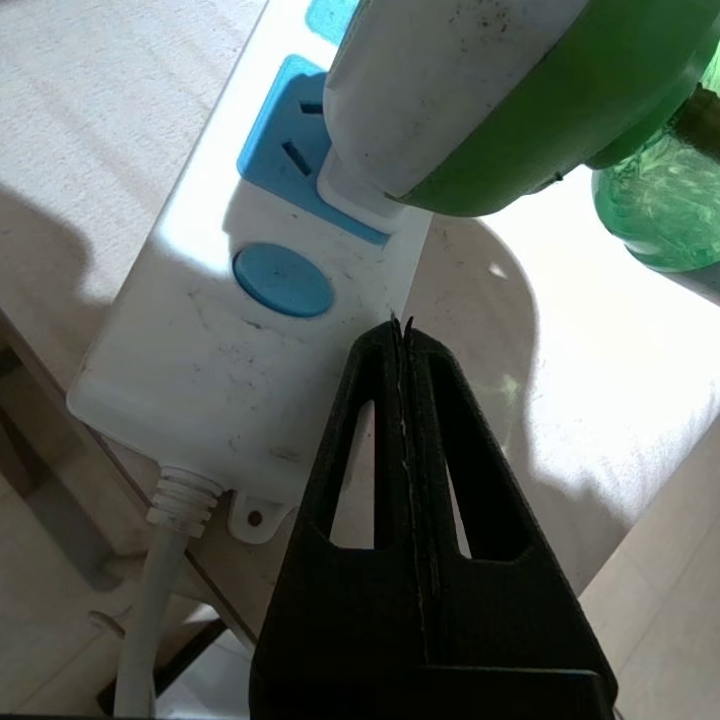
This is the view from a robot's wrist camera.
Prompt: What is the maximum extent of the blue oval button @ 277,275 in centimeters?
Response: 2.1 centimeters

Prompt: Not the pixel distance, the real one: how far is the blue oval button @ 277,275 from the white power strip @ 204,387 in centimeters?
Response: 2.6 centimeters

